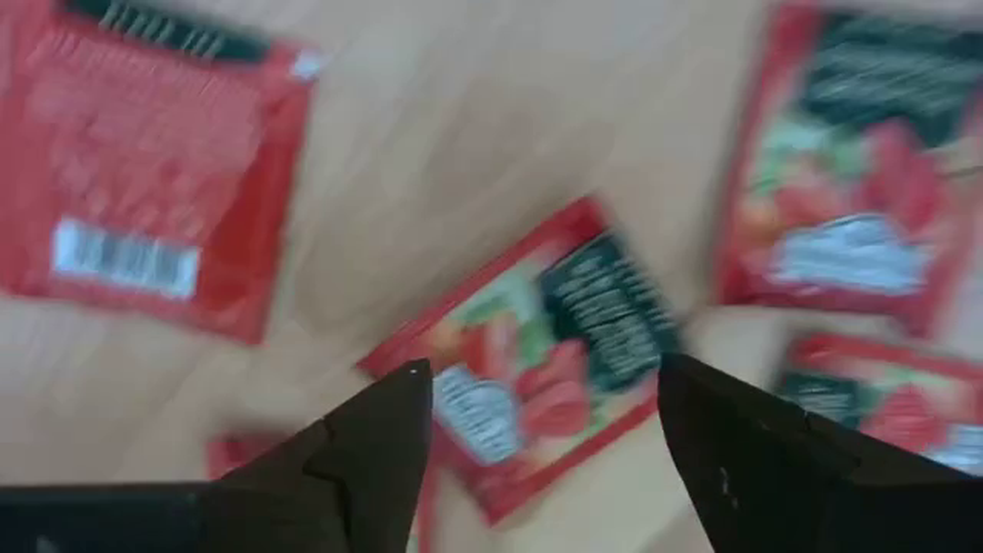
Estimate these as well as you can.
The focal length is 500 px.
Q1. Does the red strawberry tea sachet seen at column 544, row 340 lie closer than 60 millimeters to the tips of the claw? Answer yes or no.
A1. Yes

